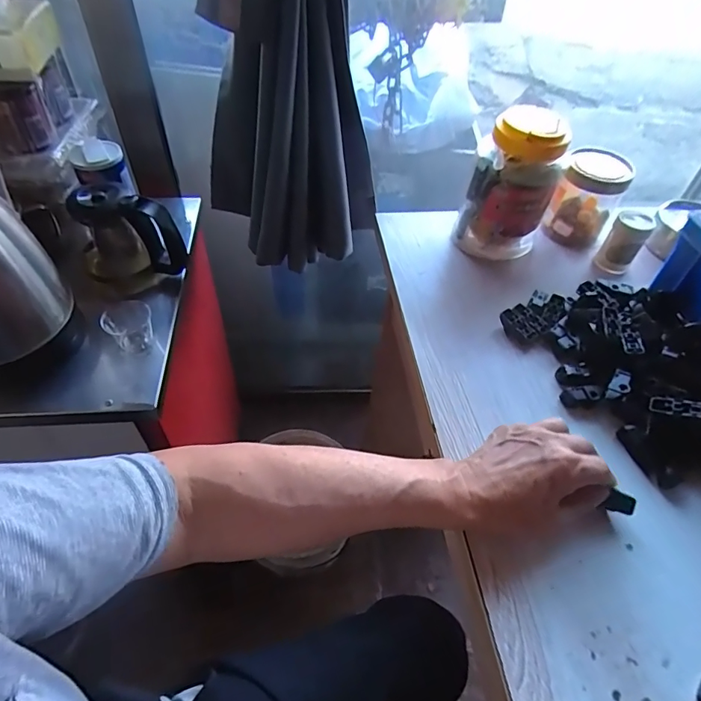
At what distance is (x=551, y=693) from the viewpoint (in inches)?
12.97

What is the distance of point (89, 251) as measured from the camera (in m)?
0.635

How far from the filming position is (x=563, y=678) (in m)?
0.335

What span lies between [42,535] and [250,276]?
3.274 feet

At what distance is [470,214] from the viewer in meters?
0.614

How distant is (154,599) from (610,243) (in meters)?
1.072

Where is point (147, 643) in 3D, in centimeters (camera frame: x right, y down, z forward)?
(-41.7, 60.3, 96.0)

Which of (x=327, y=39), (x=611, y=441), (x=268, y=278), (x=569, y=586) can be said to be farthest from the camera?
(x=268, y=278)

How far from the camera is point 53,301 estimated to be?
0.530m

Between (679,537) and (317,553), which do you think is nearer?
(679,537)

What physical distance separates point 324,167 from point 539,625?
1.988ft

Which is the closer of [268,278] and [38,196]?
[38,196]

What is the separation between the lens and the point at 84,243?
0.610 meters

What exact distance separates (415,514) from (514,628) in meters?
0.110

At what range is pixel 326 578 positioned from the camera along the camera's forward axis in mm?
1080

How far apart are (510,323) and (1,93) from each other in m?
0.608

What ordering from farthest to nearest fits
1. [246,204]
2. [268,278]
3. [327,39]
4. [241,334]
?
[241,334] → [268,278] → [246,204] → [327,39]

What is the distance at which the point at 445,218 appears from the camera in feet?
2.205

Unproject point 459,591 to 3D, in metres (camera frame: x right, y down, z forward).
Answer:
(0.246, 0.546, 1.059)

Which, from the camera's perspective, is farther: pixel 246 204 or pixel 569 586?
pixel 246 204

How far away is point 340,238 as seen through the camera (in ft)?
2.381

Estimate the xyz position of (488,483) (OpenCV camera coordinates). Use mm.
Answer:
(110, 106, 373)

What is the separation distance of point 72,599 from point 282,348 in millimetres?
1245
